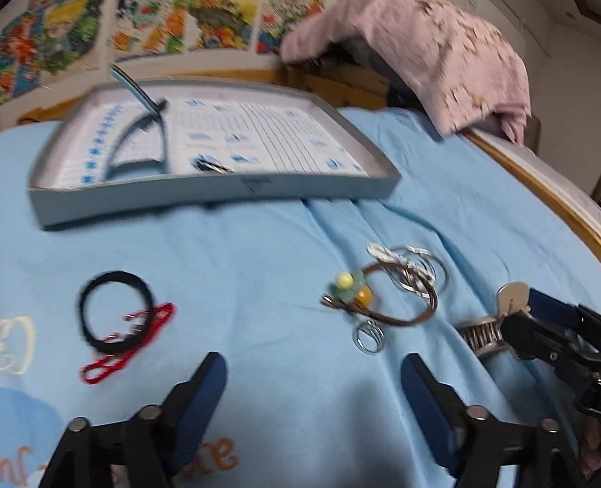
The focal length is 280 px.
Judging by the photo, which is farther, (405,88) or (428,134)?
(405,88)

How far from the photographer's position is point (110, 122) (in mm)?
242

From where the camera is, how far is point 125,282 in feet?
0.485

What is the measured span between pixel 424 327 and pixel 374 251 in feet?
0.229

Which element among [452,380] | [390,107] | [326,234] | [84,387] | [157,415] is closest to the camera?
[157,415]

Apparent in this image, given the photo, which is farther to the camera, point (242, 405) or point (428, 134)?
point (428, 134)

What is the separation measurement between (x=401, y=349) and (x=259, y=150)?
234 mm

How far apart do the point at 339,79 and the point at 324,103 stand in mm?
500

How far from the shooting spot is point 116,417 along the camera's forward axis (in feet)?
0.294

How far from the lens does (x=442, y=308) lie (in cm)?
17.4

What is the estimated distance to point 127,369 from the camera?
111 millimetres

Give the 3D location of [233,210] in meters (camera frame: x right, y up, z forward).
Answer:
(-0.053, 0.028, 0.217)

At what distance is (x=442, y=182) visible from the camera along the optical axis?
307mm

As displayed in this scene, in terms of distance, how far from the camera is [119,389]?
10.1cm

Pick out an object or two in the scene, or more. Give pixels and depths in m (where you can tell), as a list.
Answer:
- black hair tie (115, 312)
- blue strap (137, 141): 0.231 m
- grey shallow tray (210, 195): 0.199 m
- small spiral ring (367, 337)
- red cord (154, 329)
- light blue sheet (273, 258): 0.191 m

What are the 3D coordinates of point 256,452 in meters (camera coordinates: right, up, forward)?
(-0.020, -0.085, 0.091)

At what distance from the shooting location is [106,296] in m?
0.138

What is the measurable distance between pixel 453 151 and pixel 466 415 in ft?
1.365
